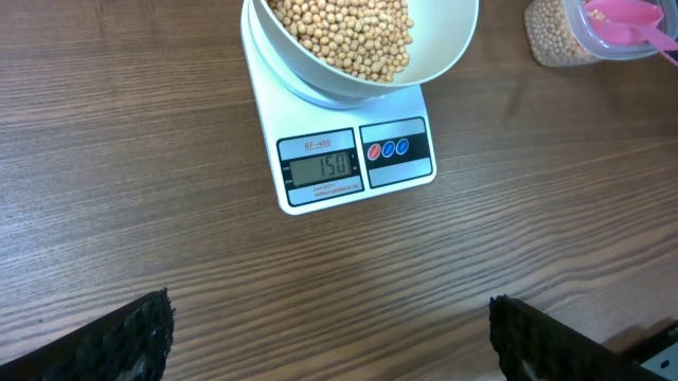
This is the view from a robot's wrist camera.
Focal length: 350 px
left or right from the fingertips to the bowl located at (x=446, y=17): Right
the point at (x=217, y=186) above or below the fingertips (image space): Above
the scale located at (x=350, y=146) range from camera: 0.293 meters
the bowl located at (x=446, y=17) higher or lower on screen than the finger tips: Higher
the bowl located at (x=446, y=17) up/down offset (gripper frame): 0.077 meters up
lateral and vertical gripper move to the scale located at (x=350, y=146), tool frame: 0.008 meters right; 0.023 meters down
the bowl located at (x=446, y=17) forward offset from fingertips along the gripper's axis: 0.234 meters
